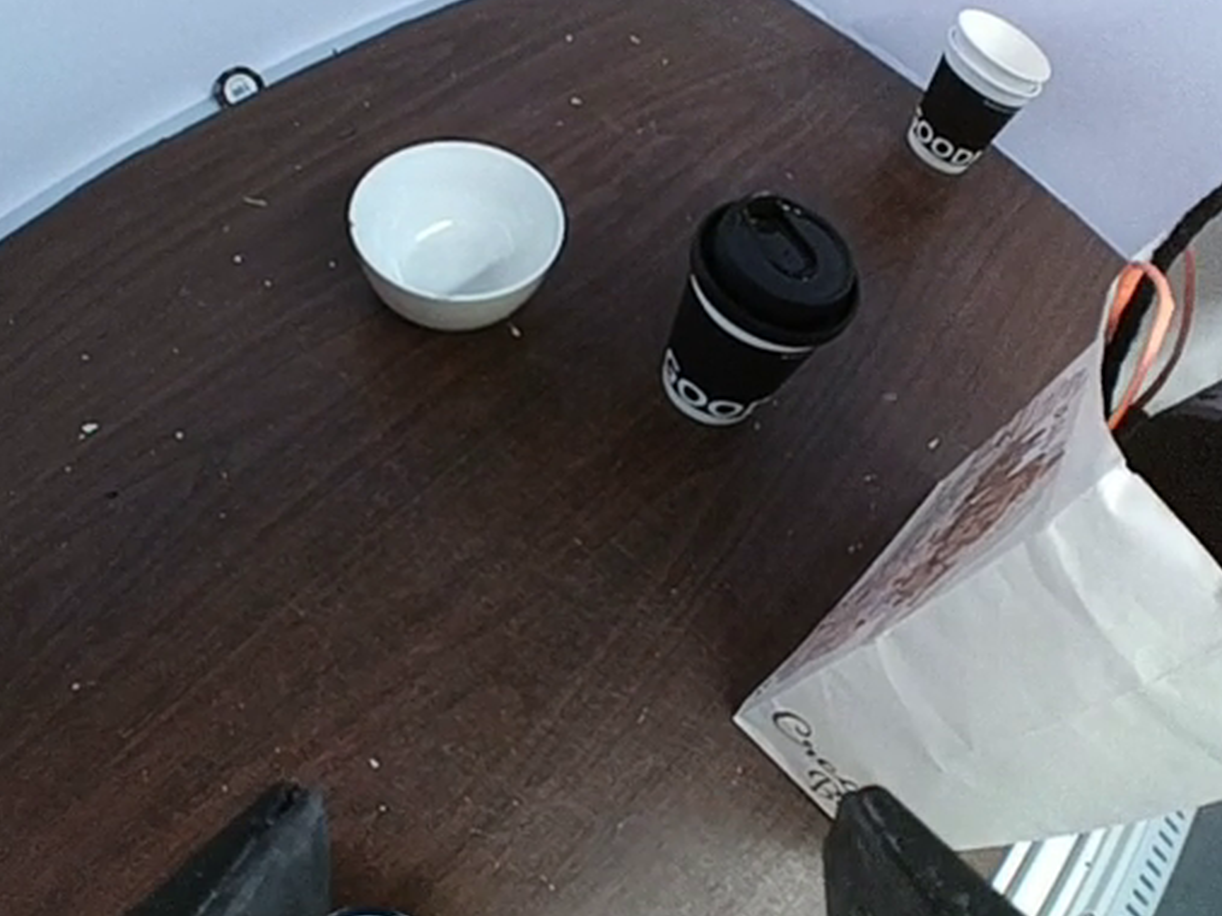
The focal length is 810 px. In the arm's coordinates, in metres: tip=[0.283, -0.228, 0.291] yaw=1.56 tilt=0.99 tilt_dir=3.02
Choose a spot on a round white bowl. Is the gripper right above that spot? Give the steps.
Round white bowl: pixel (456, 235)
Going straight down, the gripper lands at: (476, 854)
Error right in the image ≈ -0.034 m
Error up in the image ≈ 0.335 m
Image right, in the arm's axes = (cos(yaw), sin(yaw)) = (cos(1.56), sin(1.56)) = (0.011, 1.000)
Image up, in the arm's axes = (-sin(yaw), cos(yaw)) = (-1.000, 0.011)
Move = error right × image right + error up × image up = -0.034 × (0.011, 1.000) + 0.335 × (-1.000, 0.011) = (-0.335, -0.030) m
Target = tip + move = (0.283, -0.228) + (-0.335, -0.030) = (-0.052, -0.258) m
Distance to move = √((-0.335)² + (-0.030)²) = 0.336 m
Lined up (within 0.02 m)? 0.336 ≥ 0.02, so no
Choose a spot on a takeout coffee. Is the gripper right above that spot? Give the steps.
Takeout coffee: pixel (760, 312)
Going straight down, the gripper lands at: (476, 854)
Error right in the image ≈ 0.112 m
Error up in the image ≈ 0.228 m
Image right, in the arm's axes = (cos(yaw), sin(yaw)) = (cos(1.56), sin(1.56)) = (0.011, 1.000)
Image up, in the arm's axes = (-sin(yaw), cos(yaw)) = (-1.000, 0.011)
Move = error right × image right + error up × image up = 0.112 × (0.011, 1.000) + 0.228 × (-1.000, 0.011) = (-0.227, 0.115) m
Target = tip + move = (0.283, -0.228) + (-0.227, 0.115) = (0.056, -0.113) m
Distance to move = √((-0.227)² + 0.115²) = 0.254 m
Lined up (within 0.02 m)? 0.254 ≥ 0.02, so no
